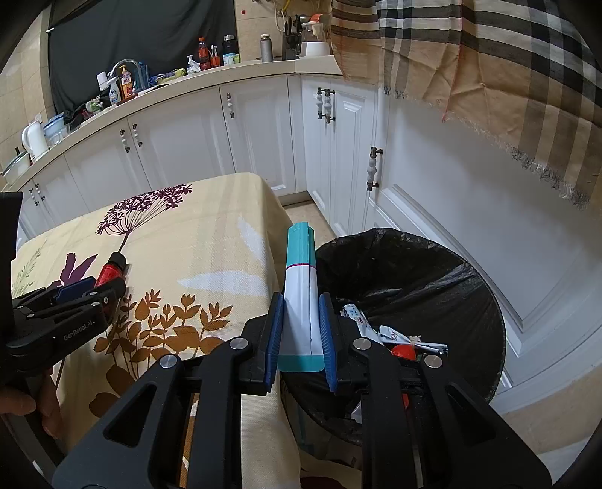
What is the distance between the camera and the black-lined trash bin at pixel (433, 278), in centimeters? approx. 28.9 cm
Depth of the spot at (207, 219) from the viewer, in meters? approx. 0.234 m
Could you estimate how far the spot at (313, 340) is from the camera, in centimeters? approx. 10.7 cm
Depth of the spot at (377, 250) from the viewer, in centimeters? approx. 31.6 cm
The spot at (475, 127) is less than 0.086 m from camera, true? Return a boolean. false
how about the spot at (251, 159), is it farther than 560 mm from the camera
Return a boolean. true
